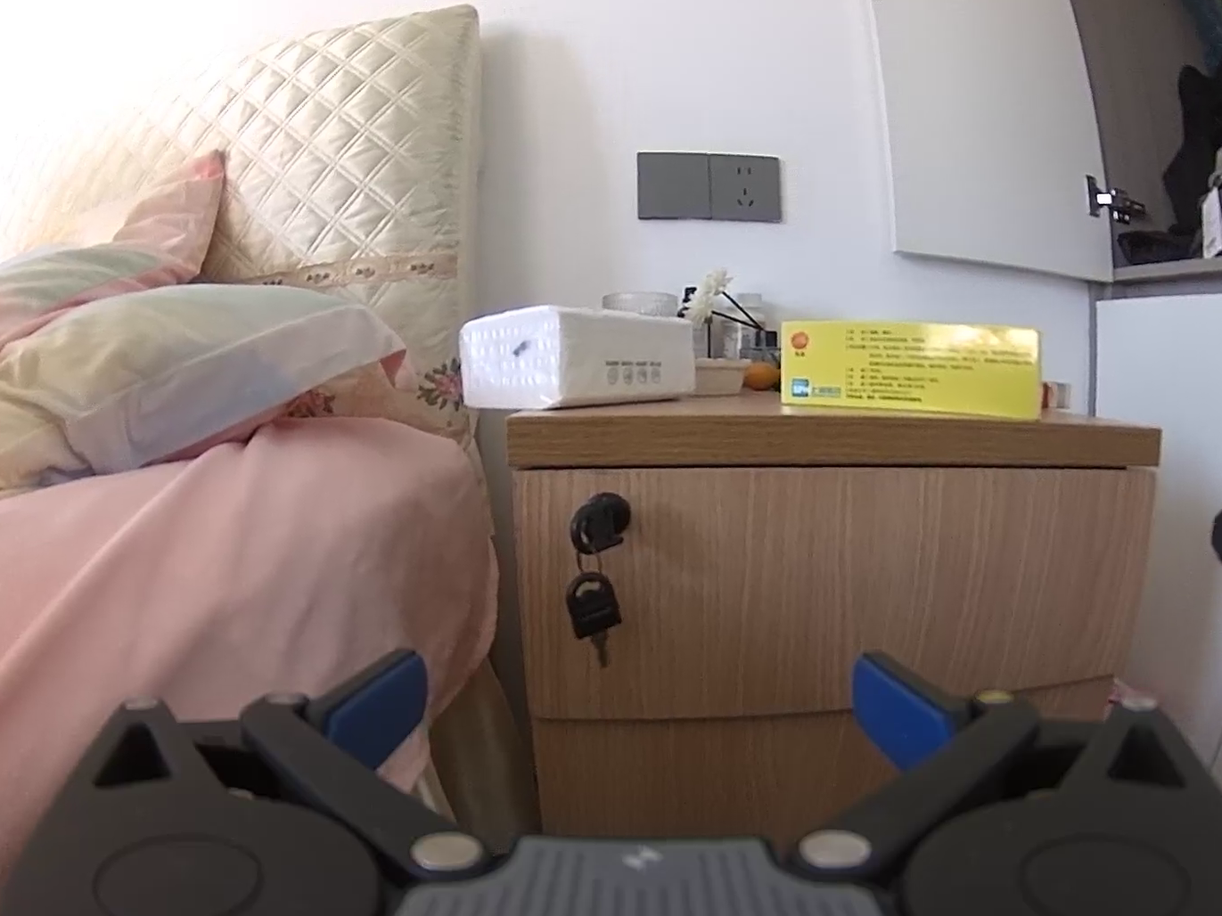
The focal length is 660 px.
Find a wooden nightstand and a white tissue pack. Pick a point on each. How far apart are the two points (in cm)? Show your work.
Wooden nightstand: pixel (787, 543), depth ≈ 33.3 cm
White tissue pack: pixel (525, 358), depth ≈ 36.1 cm
Difference in the image plane ≈ 17.3 cm
Depth difference = 36.1 − 33.3 = 2.8 cm
Distance = √(difference in the image plane² + depth difference²) = √(17.3² + 2.8²) = 17.5 cm
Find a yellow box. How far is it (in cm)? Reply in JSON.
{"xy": [986, 370], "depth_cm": 32.8}
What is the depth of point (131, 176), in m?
0.55
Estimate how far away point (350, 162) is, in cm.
56.3
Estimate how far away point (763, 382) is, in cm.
63.1
